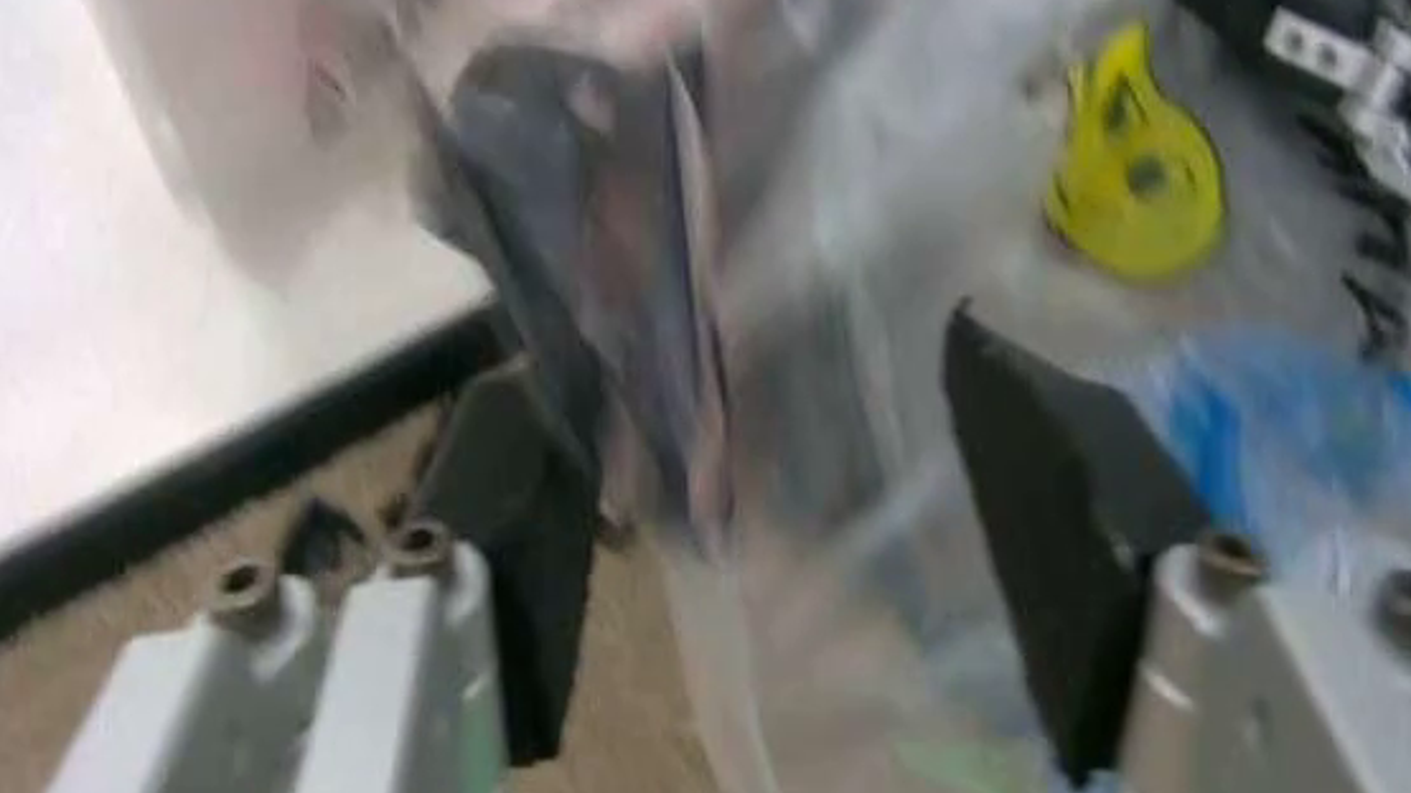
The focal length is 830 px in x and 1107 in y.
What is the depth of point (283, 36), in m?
0.320
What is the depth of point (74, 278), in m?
0.387
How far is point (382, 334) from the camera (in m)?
0.520
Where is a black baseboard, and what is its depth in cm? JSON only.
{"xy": [29, 580], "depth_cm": 45.6}
